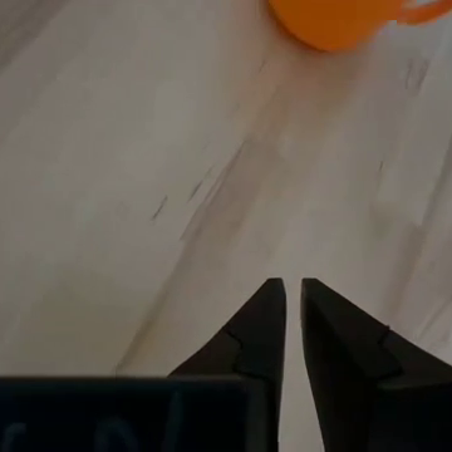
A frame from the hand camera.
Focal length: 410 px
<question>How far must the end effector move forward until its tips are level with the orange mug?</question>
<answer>16.8 cm.</answer>
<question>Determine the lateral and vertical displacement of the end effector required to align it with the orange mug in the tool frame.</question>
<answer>Right by 3.3 cm; up by 8.8 cm.</answer>
